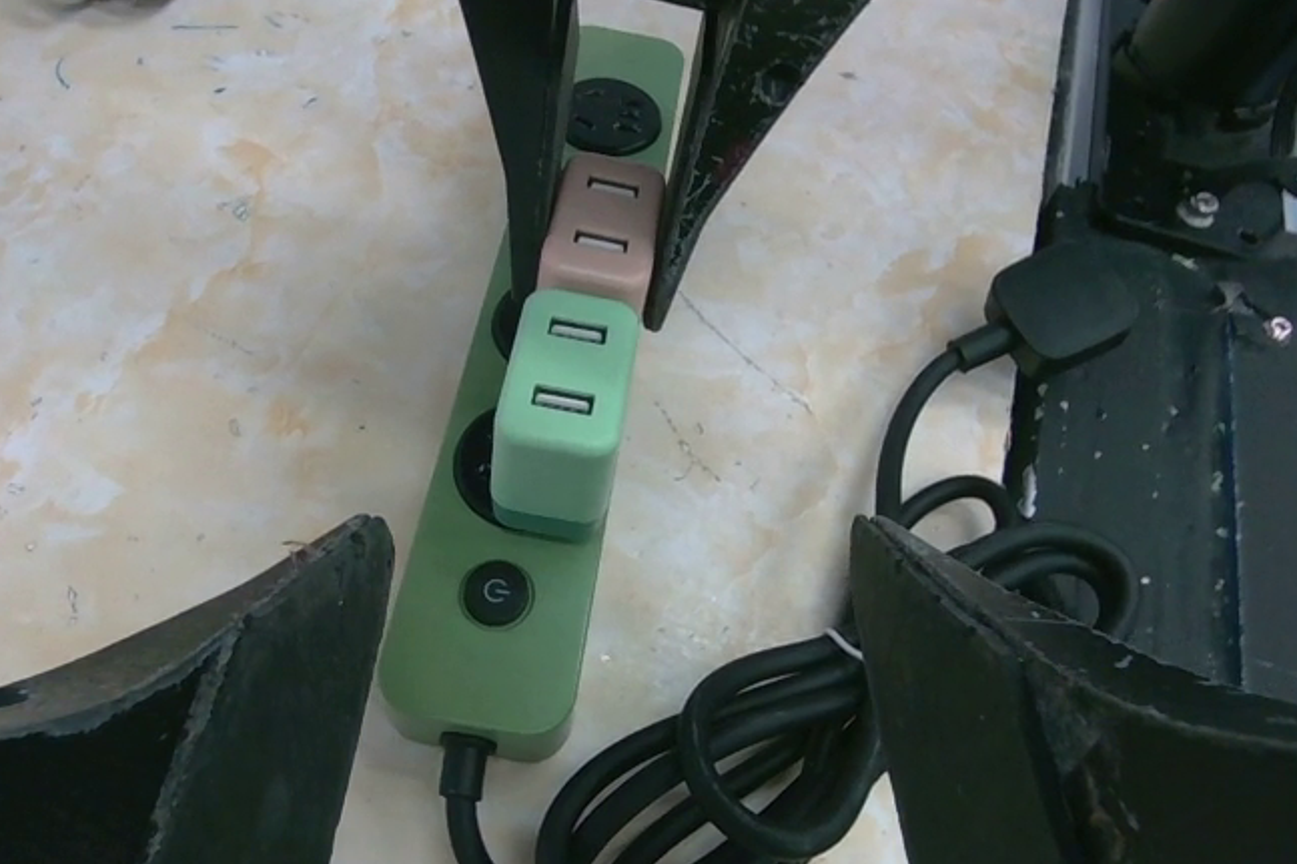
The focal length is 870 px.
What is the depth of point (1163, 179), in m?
0.329
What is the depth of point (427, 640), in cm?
19.8
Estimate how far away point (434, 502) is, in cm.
21.6
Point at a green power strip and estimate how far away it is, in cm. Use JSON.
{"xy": [482, 656], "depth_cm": 19.7}
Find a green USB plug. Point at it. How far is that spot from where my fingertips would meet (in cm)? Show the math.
Where the fingertips would meet: at (617, 540), depth ≈ 14.9 cm
Green USB plug: at (576, 341), depth ≈ 18.4 cm
Ahead = object depth − fingertip depth = 18.4 − 14.9 = 3.5 cm
Right of the fingertips ≈ -0.9 cm
Down from the fingertips ≈ -3.7 cm
Distance = √(ahead² + right² + down²) = √(3.5² + (-0.9)² + (-3.7)²) = 5.2 cm
